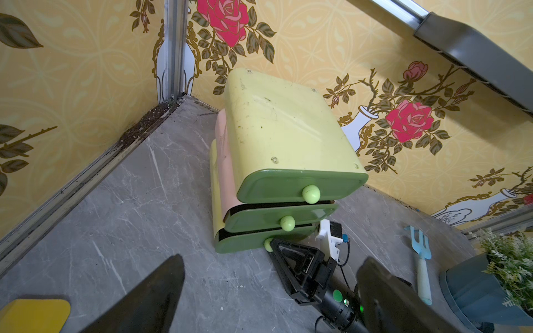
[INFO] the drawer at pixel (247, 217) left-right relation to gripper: left
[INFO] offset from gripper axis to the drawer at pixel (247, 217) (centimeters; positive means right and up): -3, -10
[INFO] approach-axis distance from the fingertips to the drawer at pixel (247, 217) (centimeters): 14
